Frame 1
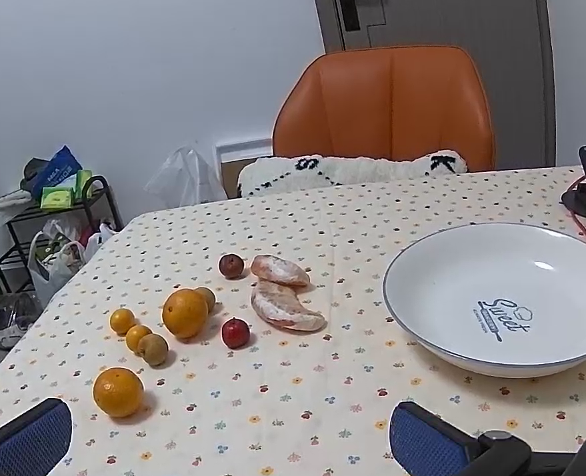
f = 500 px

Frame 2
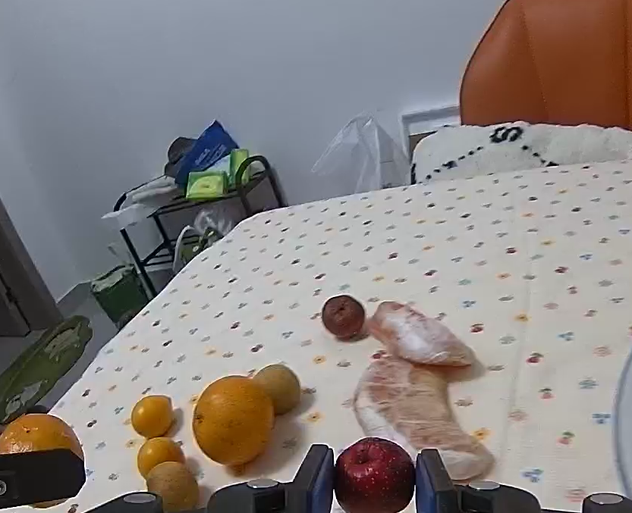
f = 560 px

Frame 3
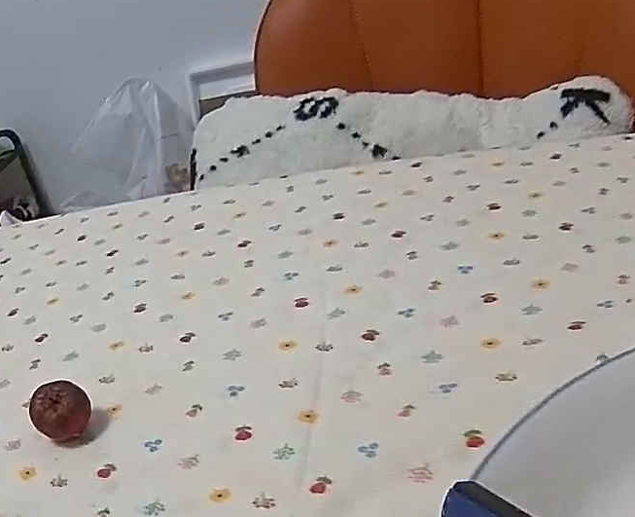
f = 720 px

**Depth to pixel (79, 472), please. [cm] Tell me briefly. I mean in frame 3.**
The camera is 27.0 centimetres from pixel (79, 472).

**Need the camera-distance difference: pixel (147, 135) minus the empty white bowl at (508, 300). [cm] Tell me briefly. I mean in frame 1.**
Pixel (147, 135) sits 157.7 centimetres further back.

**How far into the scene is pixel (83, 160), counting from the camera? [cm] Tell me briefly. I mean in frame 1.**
About 204.0 centimetres from the camera.

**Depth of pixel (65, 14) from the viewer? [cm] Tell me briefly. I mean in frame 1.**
175.8 centimetres, roughly.

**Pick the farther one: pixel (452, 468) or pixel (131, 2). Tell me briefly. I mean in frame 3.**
Farther: pixel (131, 2)

